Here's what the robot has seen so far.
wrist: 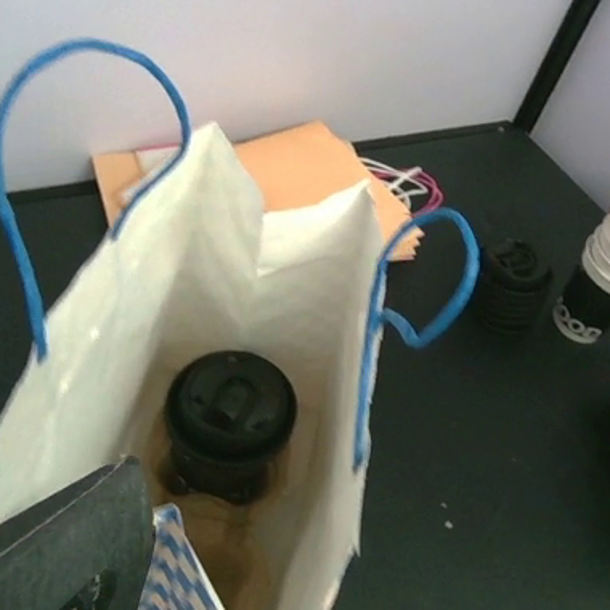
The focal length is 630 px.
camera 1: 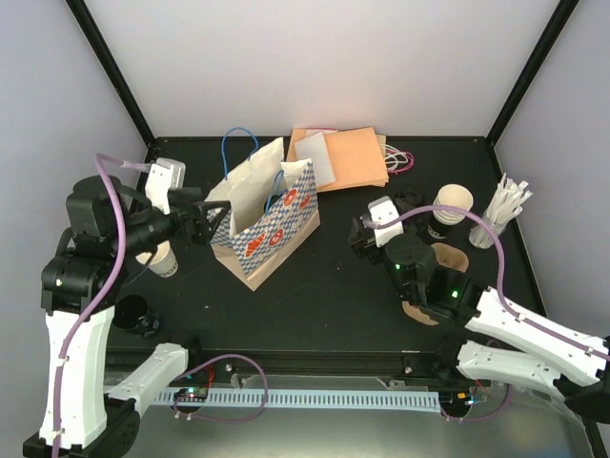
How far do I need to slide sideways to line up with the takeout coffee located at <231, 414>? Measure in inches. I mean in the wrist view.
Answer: Measured left/right from the fingertips, the takeout coffee located at <231, 414> sits 4.5 in left.
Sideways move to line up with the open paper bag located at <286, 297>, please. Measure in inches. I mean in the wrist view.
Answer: The arm's lateral step to align the jaws with the open paper bag located at <286, 297> is 3.1 in left.
